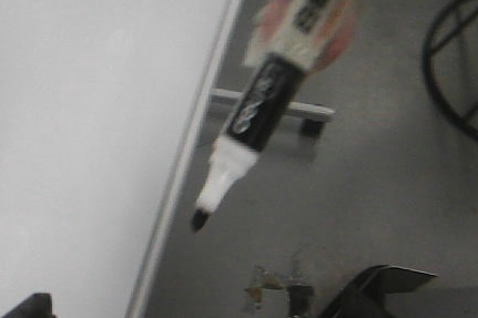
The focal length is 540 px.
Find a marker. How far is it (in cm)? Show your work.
Pixel: (312, 21)
Opposite edges: (250, 83), (289, 104)
Apparent size = sqrt((289 - 250)^2 + (104 - 83)^2) = 44 px
Actual size ≈ 1.4 cm
Depth = focal length * actual size / apparent size = 540 * 1.4 / 44 = 17.2 cm
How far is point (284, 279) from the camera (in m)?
1.135
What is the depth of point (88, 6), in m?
0.388
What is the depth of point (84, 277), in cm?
38.5
